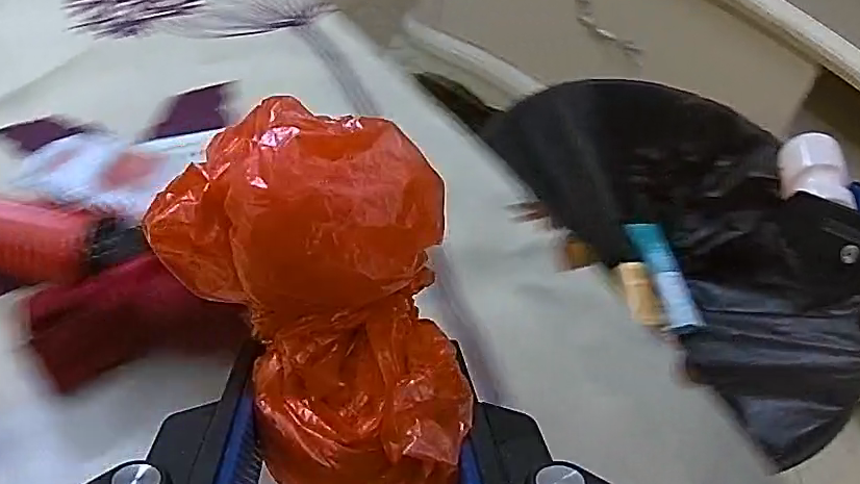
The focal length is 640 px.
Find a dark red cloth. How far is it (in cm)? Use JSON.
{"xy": [128, 312], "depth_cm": 15.1}
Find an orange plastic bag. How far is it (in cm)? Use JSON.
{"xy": [307, 219], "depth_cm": 9.2}
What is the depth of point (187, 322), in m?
0.150
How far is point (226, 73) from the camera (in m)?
0.252
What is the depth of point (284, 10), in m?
0.287
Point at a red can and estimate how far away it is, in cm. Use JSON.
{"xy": [35, 242], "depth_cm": 16.7}
